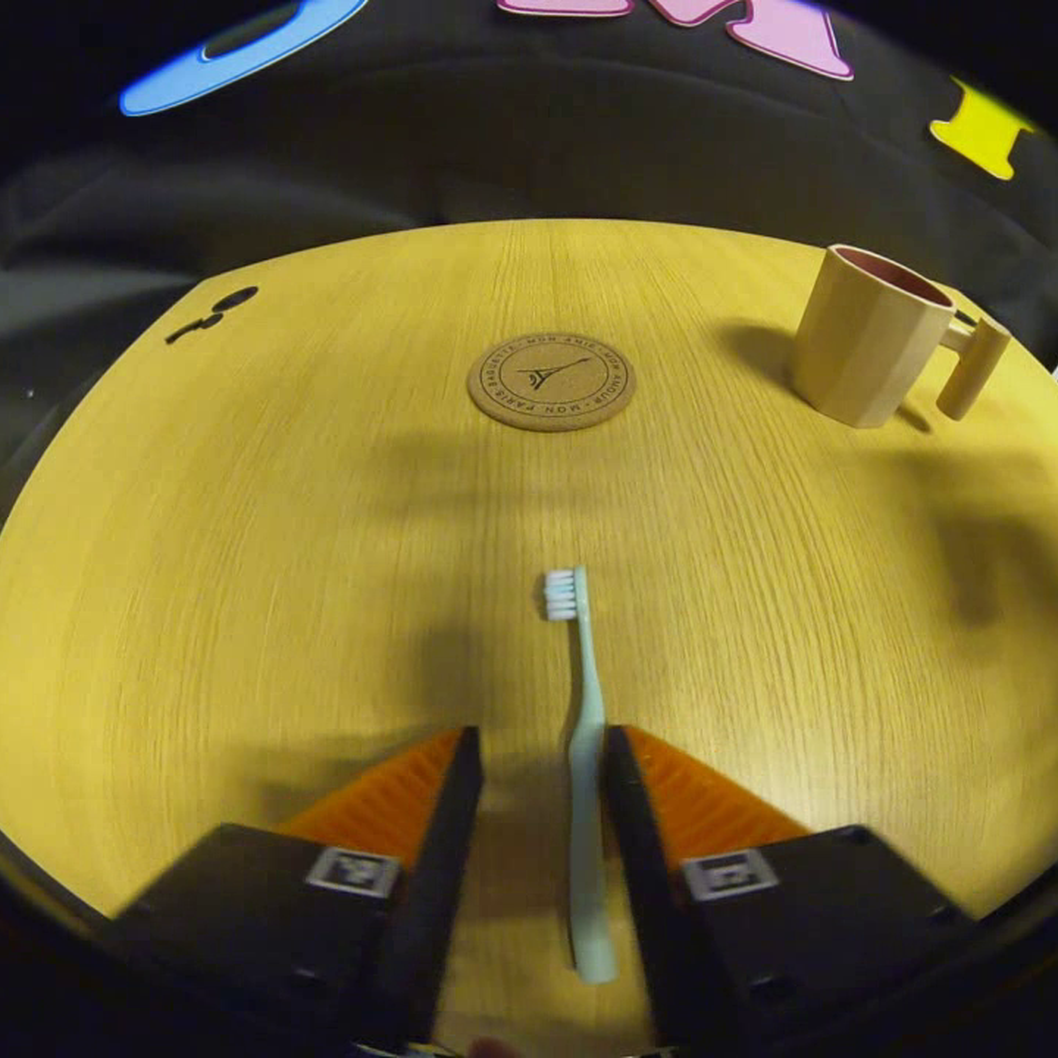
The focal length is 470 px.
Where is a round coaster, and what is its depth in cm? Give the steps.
Position in the image: (553, 384)
Endpoints: (469, 382), (634, 382)
Apparent size = 634 - 469 = 165 px
True size ≈ 9.1 cm
Depth = focal length × true size / apparent size = 470 × 9.1 / 165 = 25.9 cm
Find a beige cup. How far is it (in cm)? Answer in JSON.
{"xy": [879, 313], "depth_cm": 16.9}
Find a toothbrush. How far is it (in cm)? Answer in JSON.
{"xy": [566, 582], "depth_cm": 17.7}
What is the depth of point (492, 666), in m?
0.160
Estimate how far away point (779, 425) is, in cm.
23.3
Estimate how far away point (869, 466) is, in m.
0.221
